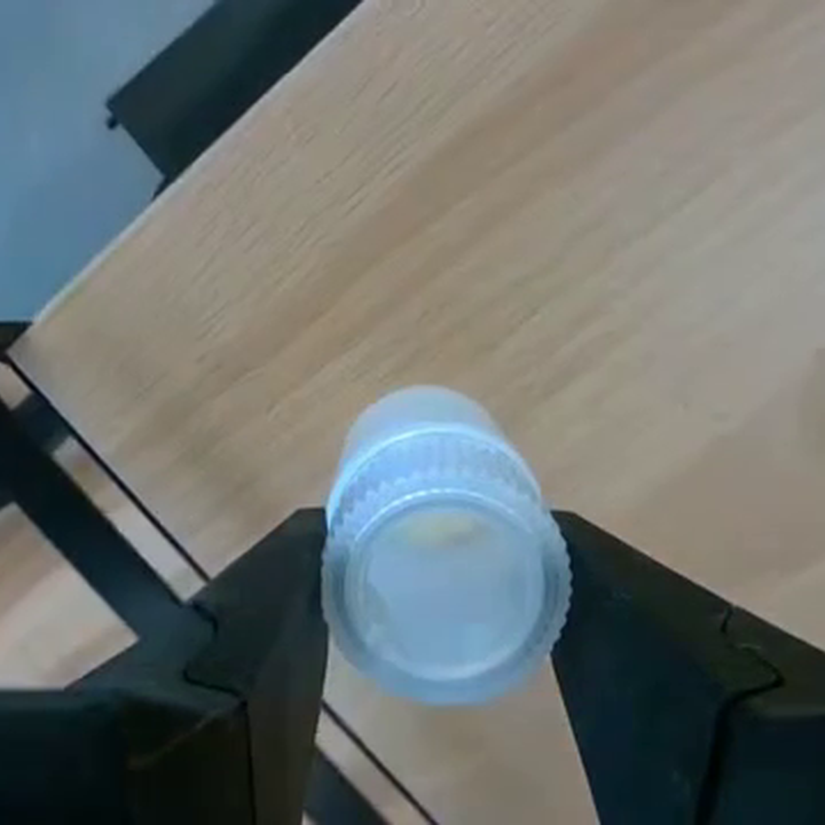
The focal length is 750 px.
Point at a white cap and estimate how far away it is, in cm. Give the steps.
Position in the image: (441, 562)
Edges: (326, 545), (564, 545)
Size in the image = 564 - 326 = 238 px
Actual size ≈ 2.9 cm
Depth = focal length · actual size / size in the image = 750 · 2.9 / 238 = 9.1 cm
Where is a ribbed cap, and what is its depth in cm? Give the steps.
Position in the image: (544, 601)
Edges: (326, 545), (564, 545)
Size in the image = 564 - 326 = 238 px
Actual size ≈ 2.9 cm
Depth = focal length · actual size / size in the image = 750 · 2.9 / 238 = 9.1 cm
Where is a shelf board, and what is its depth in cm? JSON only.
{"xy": [743, 299], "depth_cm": 15.3}
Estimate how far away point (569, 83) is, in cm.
14.9
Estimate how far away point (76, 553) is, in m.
0.137
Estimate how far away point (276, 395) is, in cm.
16.1
